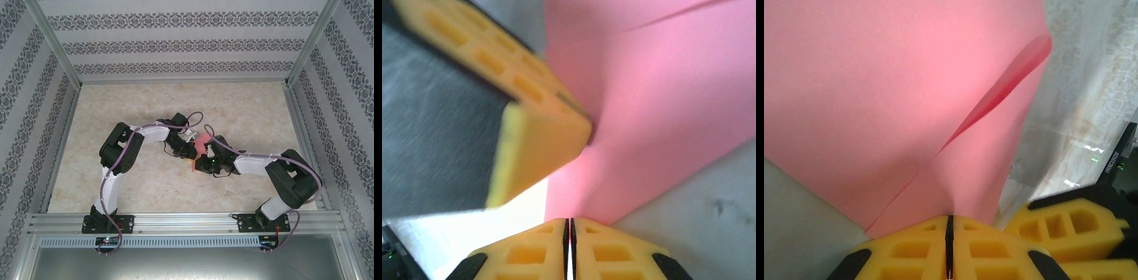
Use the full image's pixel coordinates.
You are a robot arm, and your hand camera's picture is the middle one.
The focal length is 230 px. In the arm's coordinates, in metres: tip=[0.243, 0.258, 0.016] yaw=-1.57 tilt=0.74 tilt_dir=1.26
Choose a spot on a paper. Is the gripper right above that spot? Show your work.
Paper: pixel (662, 105)
Spot straight below the gripper: (583, 220)
Gap right in the image ≈ 0.029 m
Gap up in the image ≈ 0.051 m
Image right, in the arm's axes = (cos(yaw), sin(yaw)) = (cos(-1.57), sin(-1.57)) = (0.001, -1.000)
Image up, in the arm's axes = (-sin(yaw), cos(yaw)) = (1.000, 0.001)
Move = gap right * image right + gap up * image up = 0.029 * (0.001, -1.000) + 0.051 * (1.000, 0.001) = (0.051, -0.029) m
Goal = tip + move = (0.243, 0.258) + (0.051, -0.029) = (0.294, 0.229) m
Length of the move = sqrt(0.051^2 + (-0.029)^2) = 0.059 m
Lined up (within 0.02 m)? 0.059 >= 0.02, so no
